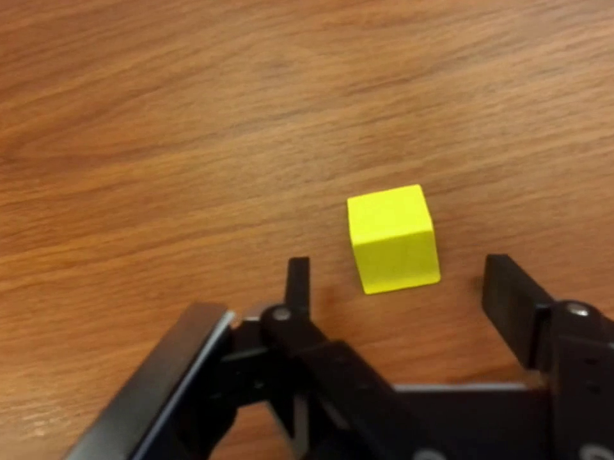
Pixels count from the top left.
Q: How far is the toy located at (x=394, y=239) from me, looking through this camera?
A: That's 163 millimetres.
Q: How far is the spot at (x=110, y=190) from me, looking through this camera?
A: That's 215 millimetres.
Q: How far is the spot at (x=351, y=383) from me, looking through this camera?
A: That's 89 millimetres.
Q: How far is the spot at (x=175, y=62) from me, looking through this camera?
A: That's 218 millimetres.
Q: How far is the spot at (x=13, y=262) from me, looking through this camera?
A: That's 221 millimetres.
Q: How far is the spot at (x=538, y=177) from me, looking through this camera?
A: That's 176 millimetres.
